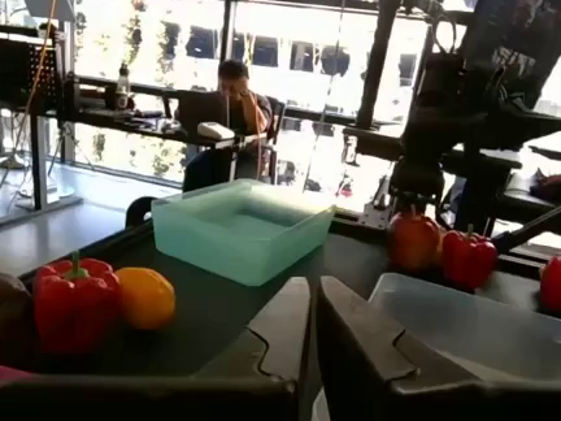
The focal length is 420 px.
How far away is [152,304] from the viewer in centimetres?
37.0

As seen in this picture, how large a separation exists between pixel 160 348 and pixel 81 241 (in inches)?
95.62

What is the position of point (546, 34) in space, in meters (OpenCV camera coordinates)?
(0.700, -0.463, 1.124)

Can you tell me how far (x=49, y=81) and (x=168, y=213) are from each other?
204.4 centimetres

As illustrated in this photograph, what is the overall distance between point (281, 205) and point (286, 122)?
246.5 cm

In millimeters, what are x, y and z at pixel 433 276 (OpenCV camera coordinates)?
(222, 96, 611)

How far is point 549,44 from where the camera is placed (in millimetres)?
1157

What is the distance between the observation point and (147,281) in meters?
0.383

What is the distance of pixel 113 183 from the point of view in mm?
3601

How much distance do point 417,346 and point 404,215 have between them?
580mm

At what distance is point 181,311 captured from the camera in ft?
1.419

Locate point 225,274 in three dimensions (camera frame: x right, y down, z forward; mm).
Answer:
(-69, 80, 520)

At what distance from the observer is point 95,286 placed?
33.4 cm

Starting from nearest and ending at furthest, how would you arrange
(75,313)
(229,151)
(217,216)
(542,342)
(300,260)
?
(75,313) < (542,342) < (300,260) < (217,216) < (229,151)

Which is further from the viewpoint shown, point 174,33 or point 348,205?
point 174,33

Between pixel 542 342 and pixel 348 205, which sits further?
pixel 348 205

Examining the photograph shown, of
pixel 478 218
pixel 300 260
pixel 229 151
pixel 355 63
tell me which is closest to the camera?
pixel 300 260

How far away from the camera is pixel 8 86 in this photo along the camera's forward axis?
2.210 m

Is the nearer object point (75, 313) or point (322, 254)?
point (75, 313)

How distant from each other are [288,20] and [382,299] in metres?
2.966

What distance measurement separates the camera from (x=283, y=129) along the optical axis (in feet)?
10.279

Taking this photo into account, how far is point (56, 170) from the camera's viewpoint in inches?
145.21

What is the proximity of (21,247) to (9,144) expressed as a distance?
1.669 metres
